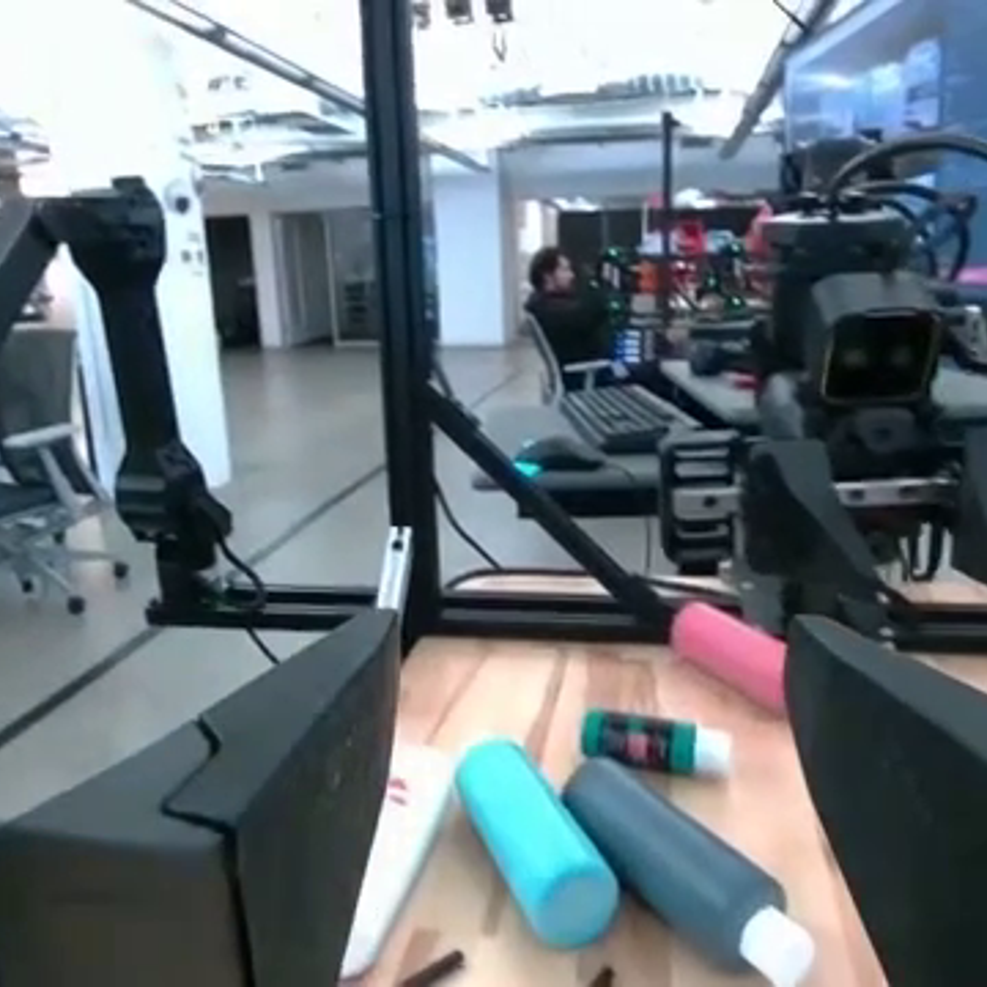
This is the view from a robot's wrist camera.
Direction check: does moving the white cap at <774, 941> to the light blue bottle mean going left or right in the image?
left
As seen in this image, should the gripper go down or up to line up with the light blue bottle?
down
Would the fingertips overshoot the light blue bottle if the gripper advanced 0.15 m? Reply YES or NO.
NO
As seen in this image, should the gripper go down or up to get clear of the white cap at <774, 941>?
up
